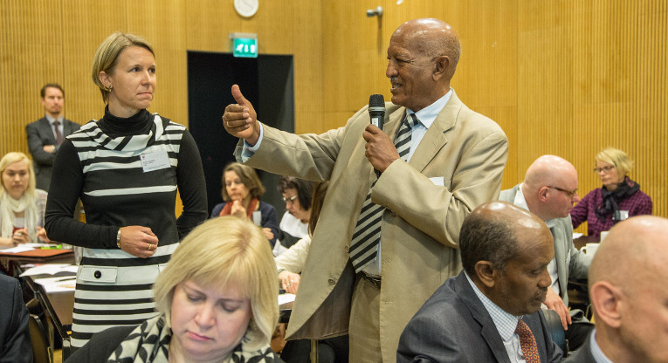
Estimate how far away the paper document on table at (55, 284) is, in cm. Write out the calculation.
Edge pixels: (34, 282), (75, 279)
True size ≈ 21.0 cm
Apparent size = sqrt((75 - 34)^2 + (282 - 279)^2) = 41 px
Focal length ≈ 690 px
Distance from the camera = focal length * true size / apparent size = 690 * 21.0 / 41 = 353.4 cm
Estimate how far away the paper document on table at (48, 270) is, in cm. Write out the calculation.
Edge pixels: (20, 274), (77, 271)
True size ≈ 32.7 cm
Apparent size = sqrt((77 - 20)^2 + (274 - 271)^2) = 57 px
Distance from the camera = focal length * true size / apparent size = 690 * 32.7 / 57 = 395.8 cm
